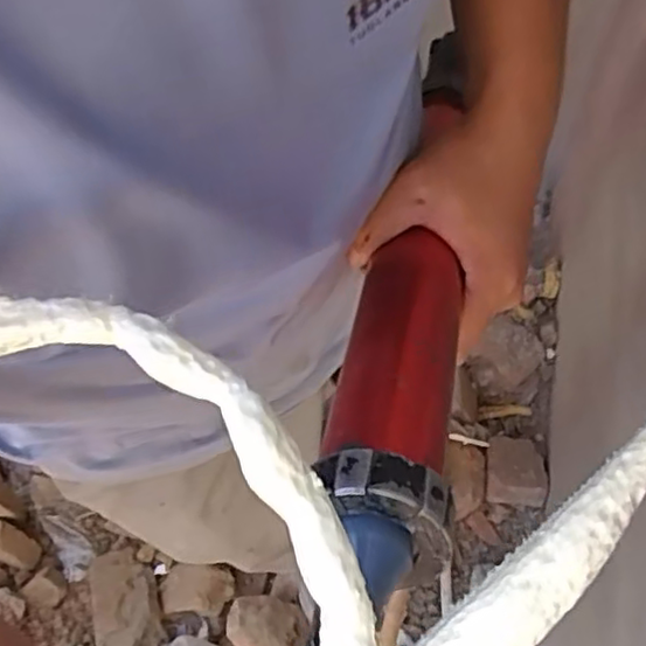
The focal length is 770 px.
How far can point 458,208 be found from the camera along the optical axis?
404mm

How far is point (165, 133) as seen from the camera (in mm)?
249

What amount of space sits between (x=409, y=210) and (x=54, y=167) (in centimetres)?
21.5

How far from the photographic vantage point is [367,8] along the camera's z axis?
0.991 feet

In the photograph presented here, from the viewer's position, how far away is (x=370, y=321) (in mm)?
371

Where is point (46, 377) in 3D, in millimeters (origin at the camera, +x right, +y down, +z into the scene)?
(-138, 30, 402)

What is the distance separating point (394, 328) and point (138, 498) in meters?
0.335

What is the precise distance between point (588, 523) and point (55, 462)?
17.37 inches

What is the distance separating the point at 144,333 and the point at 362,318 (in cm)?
18.2

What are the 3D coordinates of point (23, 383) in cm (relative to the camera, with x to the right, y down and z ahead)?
(-14.9, 3.3, 40.4)

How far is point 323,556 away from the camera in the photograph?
0.696ft

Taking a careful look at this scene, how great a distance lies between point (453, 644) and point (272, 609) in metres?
1.155

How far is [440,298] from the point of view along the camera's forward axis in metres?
0.384

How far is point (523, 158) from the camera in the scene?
41.6 cm

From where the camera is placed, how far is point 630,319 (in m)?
0.916

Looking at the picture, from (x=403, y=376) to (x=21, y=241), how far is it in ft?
0.534

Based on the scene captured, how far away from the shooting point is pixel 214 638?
136.7 centimetres

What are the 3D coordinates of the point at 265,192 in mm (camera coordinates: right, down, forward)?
(-20, -46, 299)
